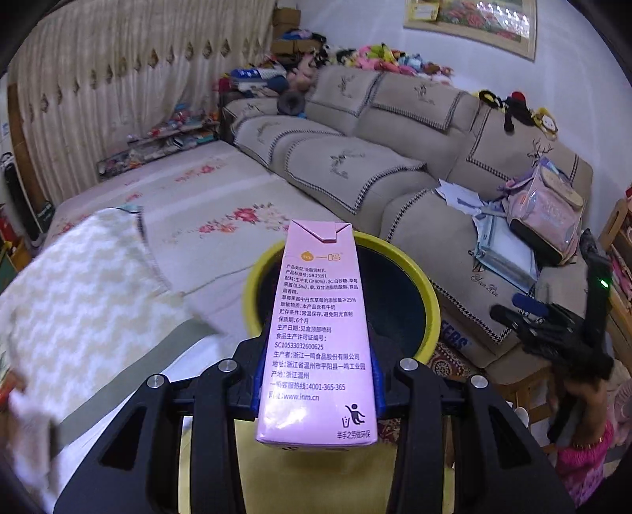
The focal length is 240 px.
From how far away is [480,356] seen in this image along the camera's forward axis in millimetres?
739

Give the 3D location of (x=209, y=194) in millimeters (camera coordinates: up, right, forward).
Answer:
(383, -602, 1279)

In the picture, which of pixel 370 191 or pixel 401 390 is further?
pixel 370 191

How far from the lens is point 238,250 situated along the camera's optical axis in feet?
3.180

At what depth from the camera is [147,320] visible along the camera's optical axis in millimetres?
170

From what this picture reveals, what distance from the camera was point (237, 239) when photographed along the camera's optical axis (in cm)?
101.7

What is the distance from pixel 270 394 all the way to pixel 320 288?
5.1cm

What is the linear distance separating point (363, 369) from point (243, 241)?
0.988 metres

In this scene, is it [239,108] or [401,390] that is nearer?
[401,390]

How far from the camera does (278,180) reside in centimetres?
142.3

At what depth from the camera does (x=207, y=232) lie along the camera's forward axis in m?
1.038

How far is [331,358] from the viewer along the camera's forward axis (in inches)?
3.22

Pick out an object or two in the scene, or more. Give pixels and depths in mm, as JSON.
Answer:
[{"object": "pink carton", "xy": [317, 340], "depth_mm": 87}, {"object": "yellow-rimmed bin", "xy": [428, 308], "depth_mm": 269}]

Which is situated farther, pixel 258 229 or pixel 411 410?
pixel 258 229

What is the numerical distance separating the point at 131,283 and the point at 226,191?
1.236 metres

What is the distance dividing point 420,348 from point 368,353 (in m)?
0.190

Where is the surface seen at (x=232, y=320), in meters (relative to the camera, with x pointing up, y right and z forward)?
(-0.191, -0.260, 0.737)

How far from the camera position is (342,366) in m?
0.079
